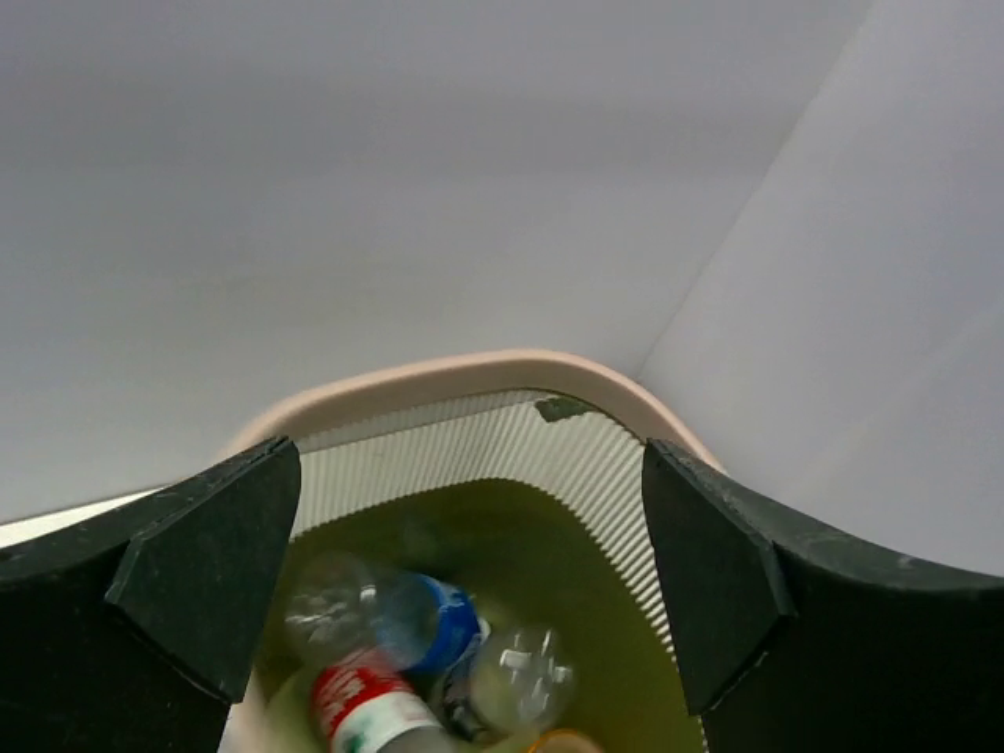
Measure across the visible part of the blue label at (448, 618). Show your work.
Physical size ≈ 5.4 cm
Endpoints: (444, 668), (451, 585)
Size in pixels = √((451 - 444)² + (668 - 585)²) = 83 px
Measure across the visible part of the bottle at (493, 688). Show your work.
Physical size ≈ 9.8 cm
Endpoints: (436, 702), (571, 669)
Size in pixels = √((571 - 436)² + (702 - 669)²) = 139 px
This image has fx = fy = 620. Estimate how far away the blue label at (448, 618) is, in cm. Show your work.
Depth = focal length · physical size / size in pixels = 620 · 5.4 / 83 = 40.3 cm
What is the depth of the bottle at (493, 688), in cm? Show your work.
Depth = focal length · physical size / size in pixels = 620 · 9.8 / 139 = 43.7 cm
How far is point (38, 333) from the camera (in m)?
0.390
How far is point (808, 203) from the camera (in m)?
0.606
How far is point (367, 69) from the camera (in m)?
0.372
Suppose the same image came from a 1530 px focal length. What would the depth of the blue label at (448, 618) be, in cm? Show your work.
Depth = focal length · physical size / size in pixels = 1530 · 5.4 / 83 = 99.5 cm
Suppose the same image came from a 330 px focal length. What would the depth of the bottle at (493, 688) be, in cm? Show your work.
Depth = focal length · physical size / size in pixels = 330 · 9.8 / 139 = 23.3 cm
